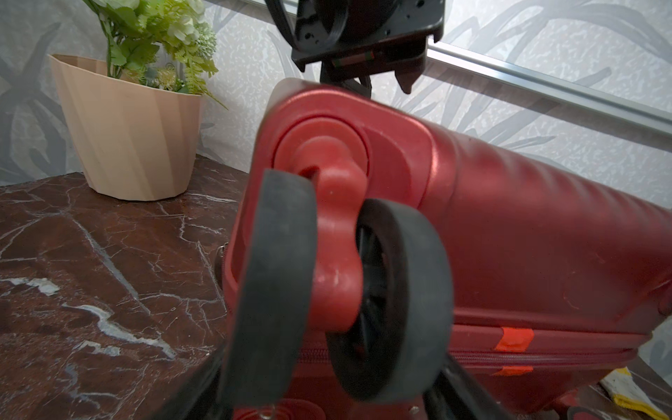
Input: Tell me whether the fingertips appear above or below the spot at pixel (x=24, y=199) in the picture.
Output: The fingertips appear below the spot at pixel (x=24, y=199) in the picture.
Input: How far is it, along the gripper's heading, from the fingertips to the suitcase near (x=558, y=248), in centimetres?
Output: Around 6.1 centimetres forward.
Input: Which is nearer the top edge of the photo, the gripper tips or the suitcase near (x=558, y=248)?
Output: The suitcase near (x=558, y=248) is closer to the top edge than the gripper tips.
